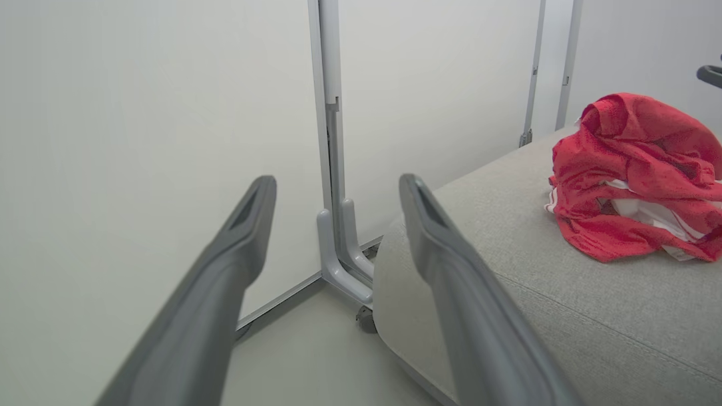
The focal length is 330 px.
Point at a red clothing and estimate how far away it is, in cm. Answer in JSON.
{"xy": [641, 145], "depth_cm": 35.8}
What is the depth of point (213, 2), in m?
0.520
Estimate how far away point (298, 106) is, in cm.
67.4
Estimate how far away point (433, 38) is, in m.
0.898
